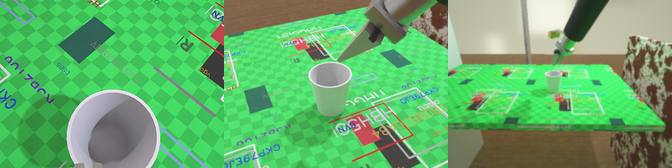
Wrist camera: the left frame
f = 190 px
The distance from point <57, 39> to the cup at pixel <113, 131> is 6.6 inches.
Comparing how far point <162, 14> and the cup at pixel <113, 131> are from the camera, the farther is point <162, 14>.
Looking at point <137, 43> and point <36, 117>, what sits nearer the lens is point <36, 117>.
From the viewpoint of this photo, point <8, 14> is 12.1 inches away.
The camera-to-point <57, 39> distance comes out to 11.7 inches.
